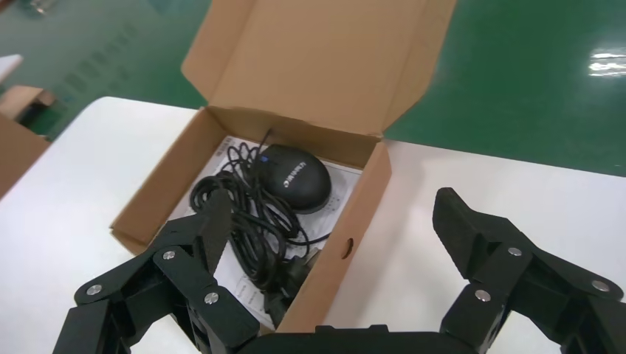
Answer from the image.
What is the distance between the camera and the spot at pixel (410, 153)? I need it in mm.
297mm
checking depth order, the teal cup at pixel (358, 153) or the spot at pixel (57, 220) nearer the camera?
This image doesn't seem to have a teal cup in it.
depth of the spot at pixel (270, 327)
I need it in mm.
261mm
